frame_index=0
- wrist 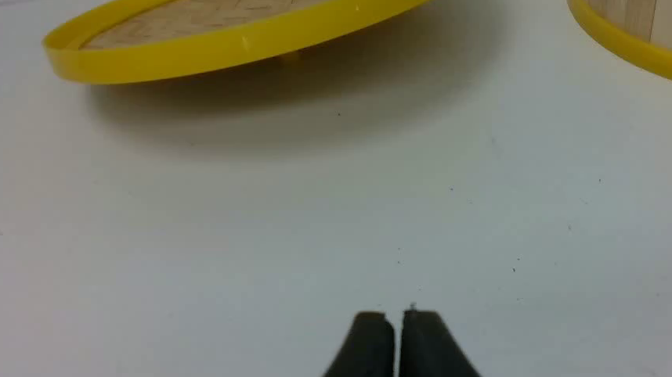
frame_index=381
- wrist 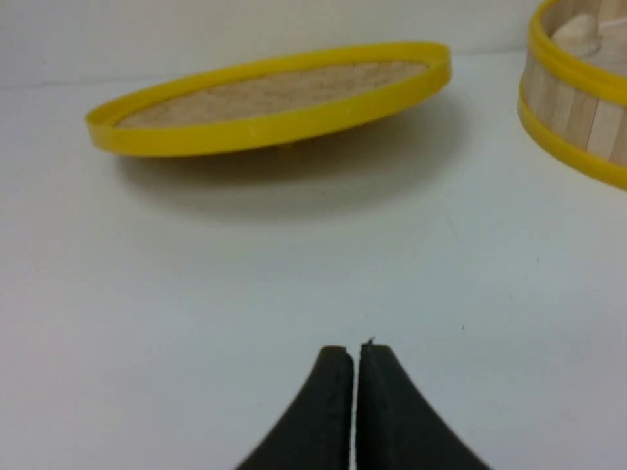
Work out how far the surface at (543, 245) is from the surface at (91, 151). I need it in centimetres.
about 33.7 cm
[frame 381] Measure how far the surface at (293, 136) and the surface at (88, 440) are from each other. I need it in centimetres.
about 17.4 cm
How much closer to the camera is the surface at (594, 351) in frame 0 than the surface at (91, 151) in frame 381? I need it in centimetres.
20.9 cm
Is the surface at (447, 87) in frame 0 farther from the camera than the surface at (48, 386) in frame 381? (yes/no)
yes
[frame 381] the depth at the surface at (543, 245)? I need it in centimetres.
about 33.9 cm
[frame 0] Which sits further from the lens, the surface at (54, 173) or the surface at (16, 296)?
the surface at (54, 173)
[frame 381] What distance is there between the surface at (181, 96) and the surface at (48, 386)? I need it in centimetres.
about 28.9 cm
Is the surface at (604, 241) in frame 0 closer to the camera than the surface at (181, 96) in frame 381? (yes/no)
yes
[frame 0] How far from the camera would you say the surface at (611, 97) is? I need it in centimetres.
about 37.4 cm
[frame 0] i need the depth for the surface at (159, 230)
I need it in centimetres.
about 34.3 cm
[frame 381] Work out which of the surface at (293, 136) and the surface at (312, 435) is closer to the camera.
the surface at (312, 435)
